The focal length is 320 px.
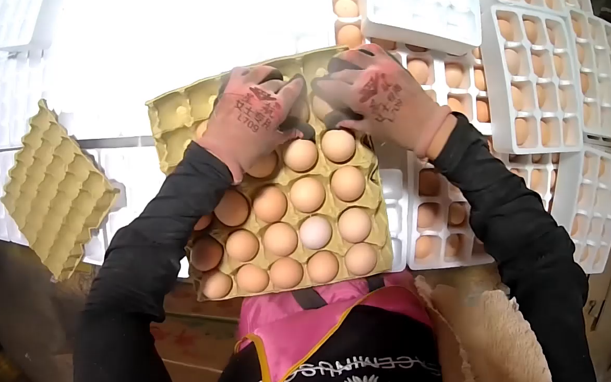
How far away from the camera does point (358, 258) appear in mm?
393

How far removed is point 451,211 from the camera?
20.35 inches

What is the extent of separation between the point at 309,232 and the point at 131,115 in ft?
1.253

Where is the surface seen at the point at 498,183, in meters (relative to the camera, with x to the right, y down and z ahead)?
(0.191, -0.008, 0.274)

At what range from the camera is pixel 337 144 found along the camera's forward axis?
378mm

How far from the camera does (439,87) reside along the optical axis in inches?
18.98

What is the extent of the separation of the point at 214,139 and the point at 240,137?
2.6 cm

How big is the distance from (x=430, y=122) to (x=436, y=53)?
0.272 meters

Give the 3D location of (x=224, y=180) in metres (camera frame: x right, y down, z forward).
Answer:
(-0.077, -0.010, 0.301)

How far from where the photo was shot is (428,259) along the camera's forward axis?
1.825 feet

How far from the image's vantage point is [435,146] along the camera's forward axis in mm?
287

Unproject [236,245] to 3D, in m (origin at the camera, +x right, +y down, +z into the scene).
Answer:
(-0.089, 0.071, 0.405)

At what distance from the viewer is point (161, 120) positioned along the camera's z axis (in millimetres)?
398

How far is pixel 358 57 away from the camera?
0.311m

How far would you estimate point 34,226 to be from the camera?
52.0 cm
